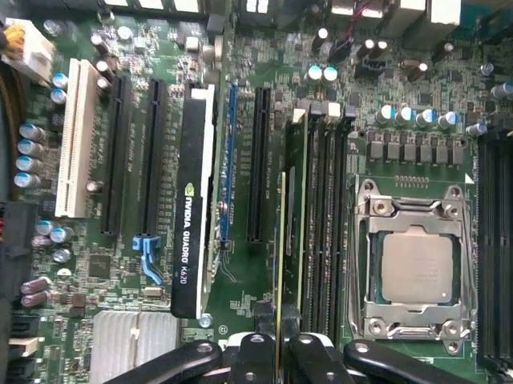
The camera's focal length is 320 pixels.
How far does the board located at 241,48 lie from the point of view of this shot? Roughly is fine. 193 millimeters from the camera.
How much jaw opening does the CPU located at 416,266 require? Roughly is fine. The CPU located at 416,266: about 43 millimeters.
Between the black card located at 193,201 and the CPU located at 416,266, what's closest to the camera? I'd say the black card.
